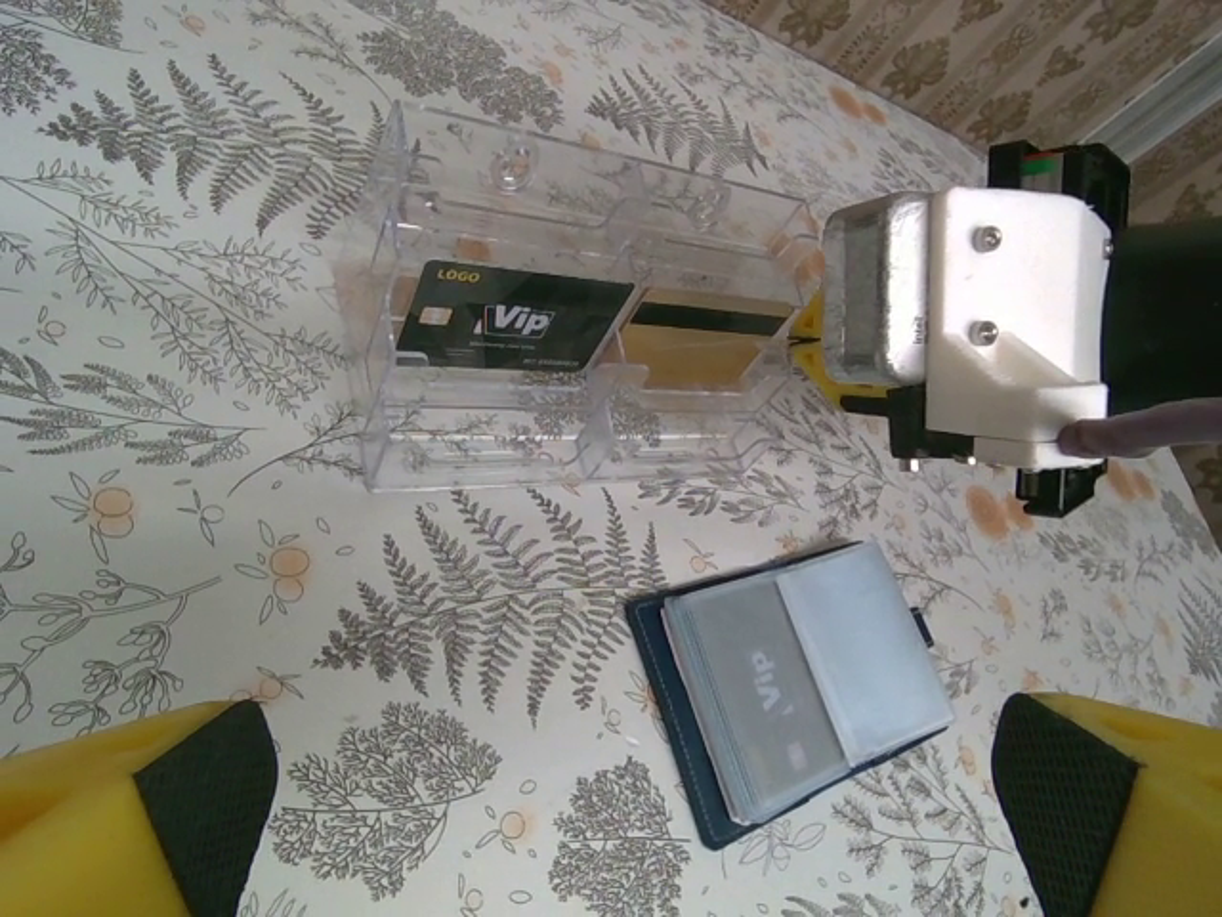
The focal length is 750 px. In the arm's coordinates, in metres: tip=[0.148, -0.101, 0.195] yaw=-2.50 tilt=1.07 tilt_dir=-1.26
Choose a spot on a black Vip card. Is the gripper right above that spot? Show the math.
Black Vip card: at (516, 318)
Where the gripper would land: (325, 827)
Error right in the picture ≈ 0.027 m
Error up in the picture ≈ 0.175 m
Picture right, in the arm's axes = (cos(yaw), sin(yaw)) = (cos(-2.50), sin(-2.50)) = (-0.801, -0.598)
Picture up, in the arm's axes = (-sin(yaw), cos(yaw)) = (0.598, -0.801)
Move = error right × picture right + error up × picture up = 0.027 × (-0.801, -0.598) + 0.175 × (0.598, -0.801) = (0.083, -0.156) m
New position = tip + move = (0.148, -0.101) + (0.083, -0.156) = (0.231, -0.257) m
Distance to move = √(0.083² + (-0.156)²) = 0.177 m
Lined up (within 0.02 m)? 0.177 ≥ 0.02, so no
